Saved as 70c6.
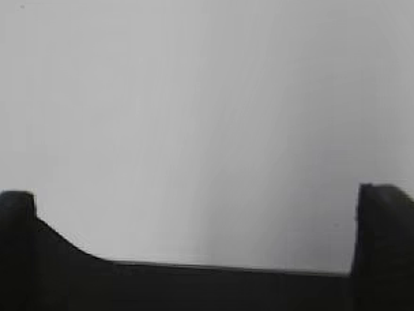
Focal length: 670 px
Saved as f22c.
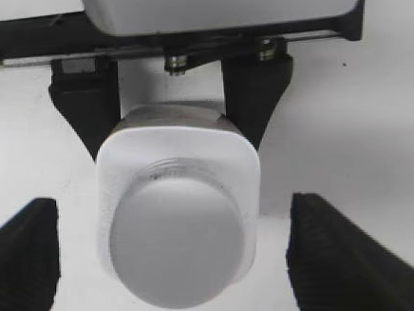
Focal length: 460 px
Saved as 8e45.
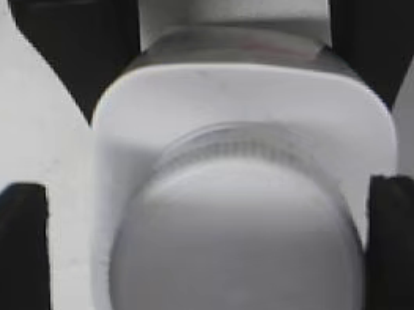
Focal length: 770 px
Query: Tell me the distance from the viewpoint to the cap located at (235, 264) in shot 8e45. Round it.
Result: Roughly 0.11 metres from the viewpoint.
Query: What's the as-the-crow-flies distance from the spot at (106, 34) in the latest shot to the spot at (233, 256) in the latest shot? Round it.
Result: About 0.06 metres.
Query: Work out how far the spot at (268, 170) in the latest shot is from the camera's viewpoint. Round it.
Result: Approximately 0.11 metres.
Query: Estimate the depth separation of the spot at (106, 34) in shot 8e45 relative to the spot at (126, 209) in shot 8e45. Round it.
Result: Depth difference is 0.04 metres.
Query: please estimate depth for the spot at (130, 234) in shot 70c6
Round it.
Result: It's about 0.34 metres away.
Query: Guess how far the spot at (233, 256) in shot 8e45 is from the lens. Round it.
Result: Depth: 0.11 metres.
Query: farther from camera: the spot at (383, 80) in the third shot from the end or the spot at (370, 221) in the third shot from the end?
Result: It would be the spot at (383, 80) in the third shot from the end.
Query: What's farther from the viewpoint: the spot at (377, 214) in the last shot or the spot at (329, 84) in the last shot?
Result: I'd go with the spot at (329, 84) in the last shot.
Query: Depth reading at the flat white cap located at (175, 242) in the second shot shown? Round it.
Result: I'd estimate 0.13 metres.
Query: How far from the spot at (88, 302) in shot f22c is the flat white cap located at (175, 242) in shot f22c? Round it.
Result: Straight line: 0.15 metres.
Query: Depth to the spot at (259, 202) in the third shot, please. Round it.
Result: Depth: 0.11 metres.
